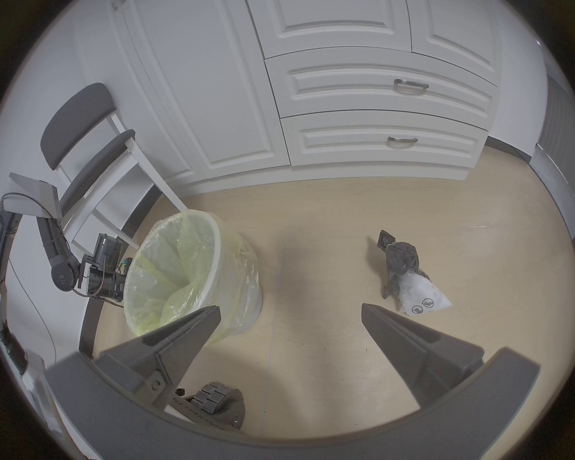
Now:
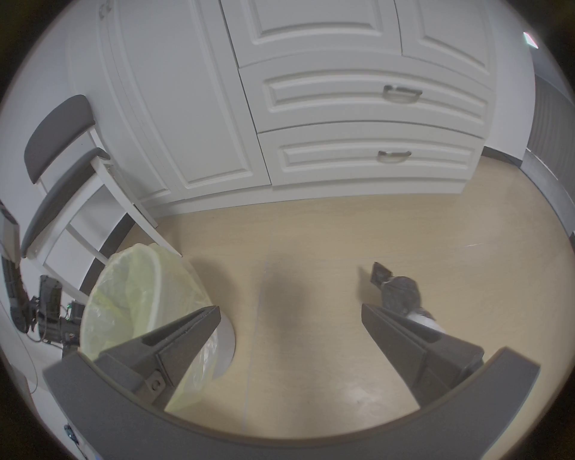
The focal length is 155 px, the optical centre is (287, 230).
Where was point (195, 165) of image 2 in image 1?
[219, 146]
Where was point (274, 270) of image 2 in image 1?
[294, 238]
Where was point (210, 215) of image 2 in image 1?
[232, 193]
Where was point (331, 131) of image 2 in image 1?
[346, 118]
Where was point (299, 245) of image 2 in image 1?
[316, 217]
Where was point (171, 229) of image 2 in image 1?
[194, 207]
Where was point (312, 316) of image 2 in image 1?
[328, 275]
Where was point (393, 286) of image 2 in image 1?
[395, 248]
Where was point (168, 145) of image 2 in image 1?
[194, 128]
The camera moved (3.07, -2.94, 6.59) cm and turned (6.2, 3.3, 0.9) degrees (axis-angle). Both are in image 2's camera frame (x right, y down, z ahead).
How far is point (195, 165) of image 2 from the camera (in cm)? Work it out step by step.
In image 1: (219, 146)
Lens distortion: too large to triangulate
Estimated depth ≈ 47.2 cm
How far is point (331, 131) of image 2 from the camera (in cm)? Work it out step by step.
In image 1: (346, 118)
Lens distortion: too large to triangulate
Estimated depth ≈ 36.7 cm
